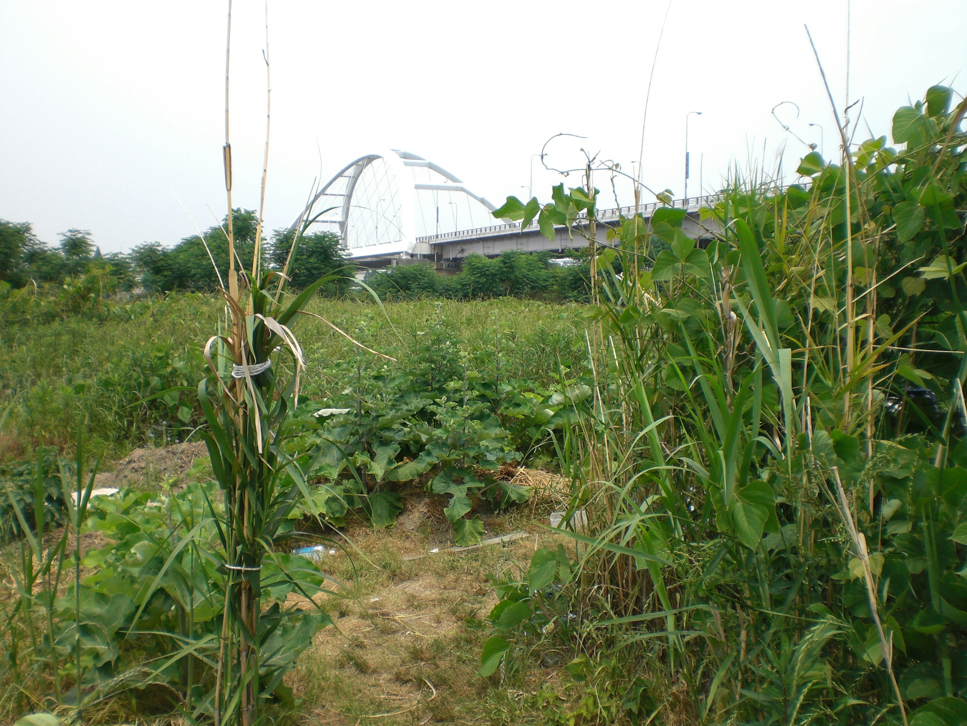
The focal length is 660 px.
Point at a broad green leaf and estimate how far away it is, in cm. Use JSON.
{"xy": [757, 281], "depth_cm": 194.4}
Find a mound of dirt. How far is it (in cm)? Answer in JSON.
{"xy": [153, 465], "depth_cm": 432.5}
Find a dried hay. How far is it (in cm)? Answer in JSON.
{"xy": [540, 487], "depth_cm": 416.6}
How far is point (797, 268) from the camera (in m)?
2.139
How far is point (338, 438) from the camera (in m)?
4.022
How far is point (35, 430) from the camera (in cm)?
503.2
